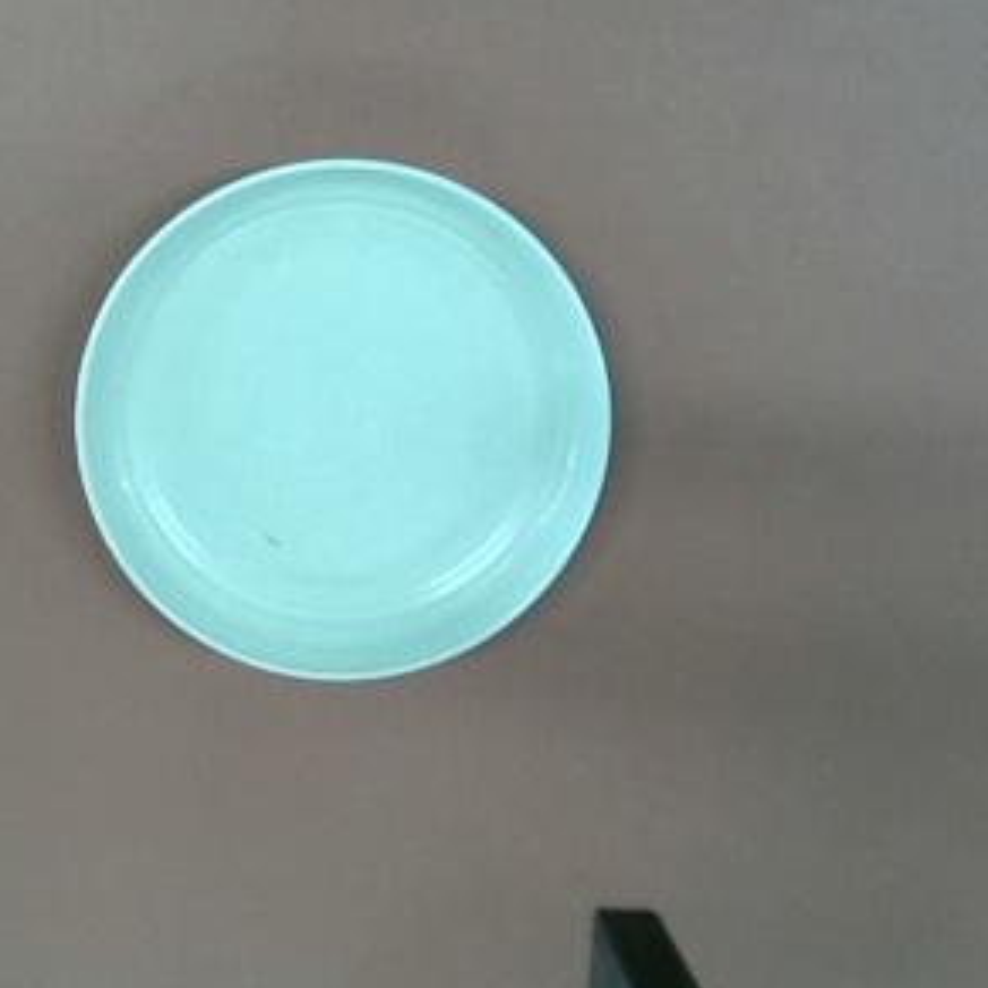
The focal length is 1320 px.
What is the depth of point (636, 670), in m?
0.54
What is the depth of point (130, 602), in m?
0.53
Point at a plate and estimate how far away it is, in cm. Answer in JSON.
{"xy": [344, 402], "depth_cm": 50.5}
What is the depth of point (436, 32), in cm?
47.5
